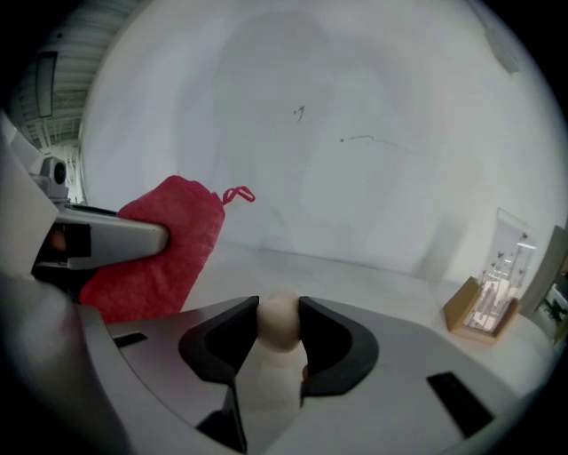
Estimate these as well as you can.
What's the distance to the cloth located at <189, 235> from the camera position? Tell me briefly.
Maybe 104 mm.
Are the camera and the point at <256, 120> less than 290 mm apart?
Yes
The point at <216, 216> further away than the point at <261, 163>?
No
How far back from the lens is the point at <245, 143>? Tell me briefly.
Estimated at 177 mm.
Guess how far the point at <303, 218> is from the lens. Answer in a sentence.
The point at <303, 218> sits about 200 mm away.
